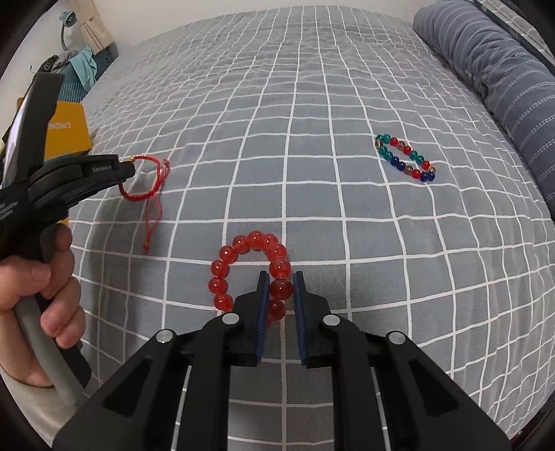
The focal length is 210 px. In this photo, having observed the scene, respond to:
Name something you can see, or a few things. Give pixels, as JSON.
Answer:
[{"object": "quilt", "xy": [502, 69]}, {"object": "red cord bracelet", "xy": [145, 183]}, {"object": "red bead bracelet", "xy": [251, 273]}]

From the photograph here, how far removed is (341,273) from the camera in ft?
0.496

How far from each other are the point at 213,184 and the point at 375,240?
156 mm

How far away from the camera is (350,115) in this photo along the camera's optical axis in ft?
0.789

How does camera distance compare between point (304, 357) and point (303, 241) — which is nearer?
point (304, 357)

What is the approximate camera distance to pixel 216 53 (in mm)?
418

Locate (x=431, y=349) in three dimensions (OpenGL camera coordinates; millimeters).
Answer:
(118, -98, -118)

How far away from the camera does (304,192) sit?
0.604 ft

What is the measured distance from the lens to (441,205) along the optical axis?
16.9 centimetres

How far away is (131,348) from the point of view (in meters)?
0.132

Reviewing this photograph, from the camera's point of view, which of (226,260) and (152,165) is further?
(152,165)

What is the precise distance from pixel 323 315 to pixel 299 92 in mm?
307

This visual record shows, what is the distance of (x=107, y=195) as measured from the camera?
210 mm

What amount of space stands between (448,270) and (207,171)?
9.80 inches

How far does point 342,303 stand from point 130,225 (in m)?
0.215

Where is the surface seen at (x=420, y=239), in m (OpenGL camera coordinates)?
(0.119, -0.011, -0.157)

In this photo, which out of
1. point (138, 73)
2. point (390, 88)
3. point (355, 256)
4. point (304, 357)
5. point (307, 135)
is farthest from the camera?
point (138, 73)

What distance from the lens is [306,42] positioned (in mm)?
407
